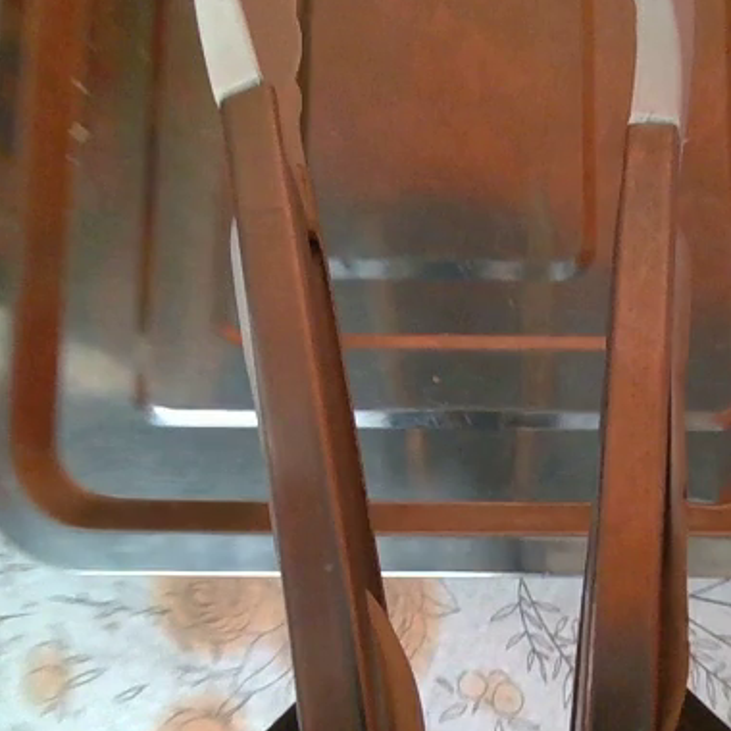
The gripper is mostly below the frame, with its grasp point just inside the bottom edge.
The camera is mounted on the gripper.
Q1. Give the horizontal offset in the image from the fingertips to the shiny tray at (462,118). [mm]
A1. The left-right offset of the shiny tray with respect to the end effector is 7 millimetres left.

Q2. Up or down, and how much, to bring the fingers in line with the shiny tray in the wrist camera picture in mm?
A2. In the wrist view, the vertical jog that puts the tool tip in line with the shiny tray is 63 millimetres up.

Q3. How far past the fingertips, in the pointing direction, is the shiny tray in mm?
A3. The gripper's remaining advance to be level with the shiny tray is 175 millimetres.

